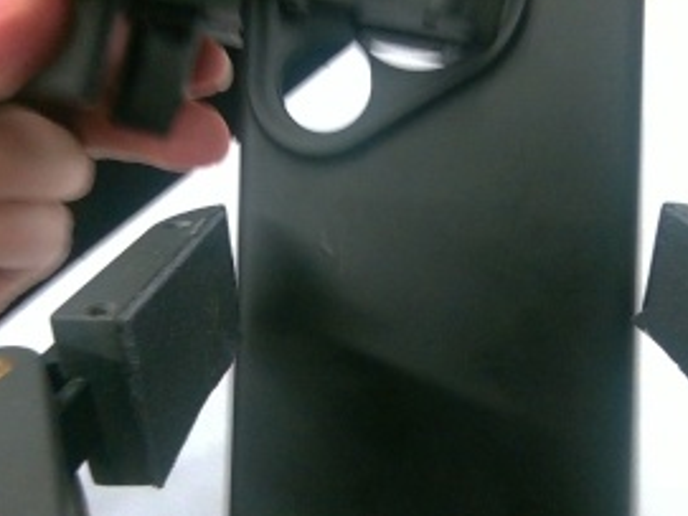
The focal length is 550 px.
The actual distance between point (544,354) and point (280,44) is close to 9.1 cm.
When point (280,44) and point (458,143) are compared by distance to the camera, the closer is point (458,143).
The z-distance from the camera to point (59,52) is 10.2 cm.
Going straight from point (529,202) to the case near (437,326) covers 2.9 cm.
A string stretched from point (206,321) to point (458,143) would measure 5.5 cm.
The case near (437,326) is at a depth of 10.6 cm.
